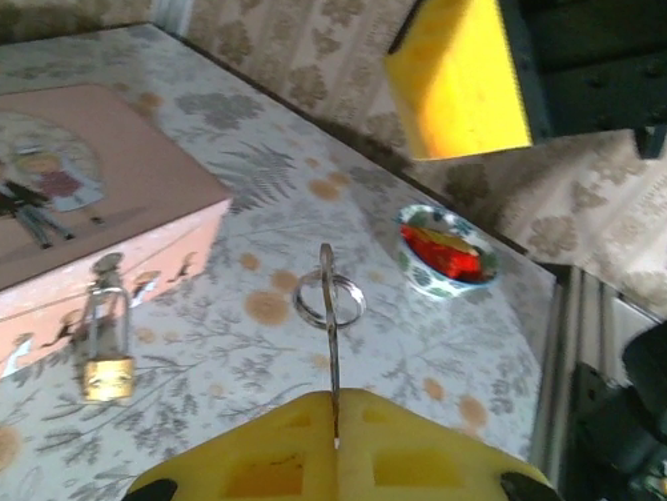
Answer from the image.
depth to the surface at (502, 129) ... 15.3 cm.
pink box (x, y) ... (5, 215)
distance between the padlock at (105, 365) and the surface at (364, 376) ... 20.6 cm.
real distance the surface at (184, 391) to the surface at (277, 264) ... 16.7 cm.
